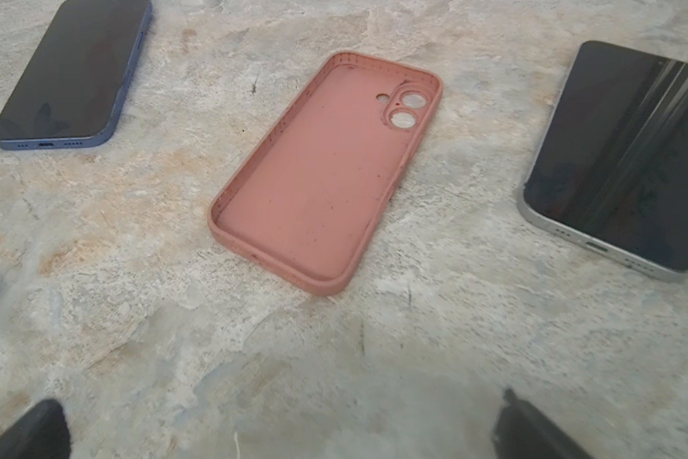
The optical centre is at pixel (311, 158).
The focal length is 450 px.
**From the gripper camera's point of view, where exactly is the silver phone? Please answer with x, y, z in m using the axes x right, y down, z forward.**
0.170, -0.006, 0.226

